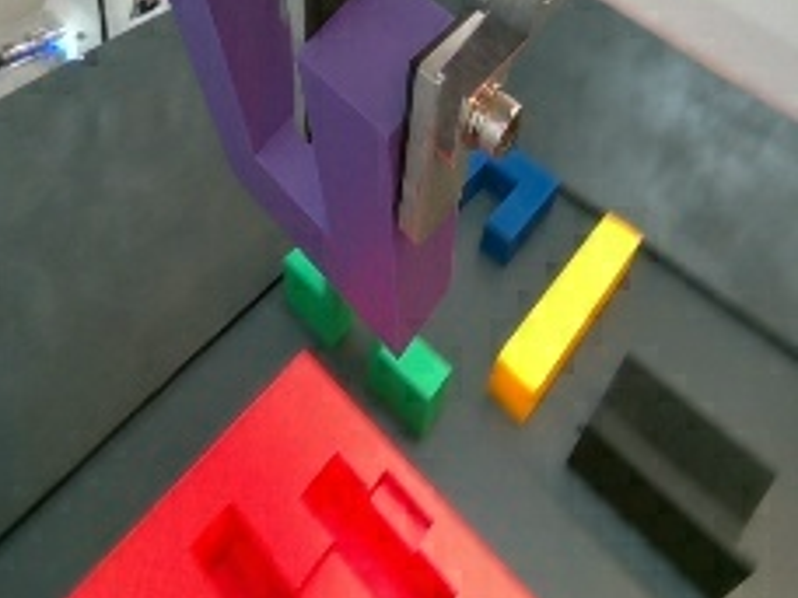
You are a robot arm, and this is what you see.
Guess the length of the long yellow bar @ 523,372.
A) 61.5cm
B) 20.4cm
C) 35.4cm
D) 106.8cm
B)
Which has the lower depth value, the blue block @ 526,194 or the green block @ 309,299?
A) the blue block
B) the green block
B)
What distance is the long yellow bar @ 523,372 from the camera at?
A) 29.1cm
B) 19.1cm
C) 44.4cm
C)
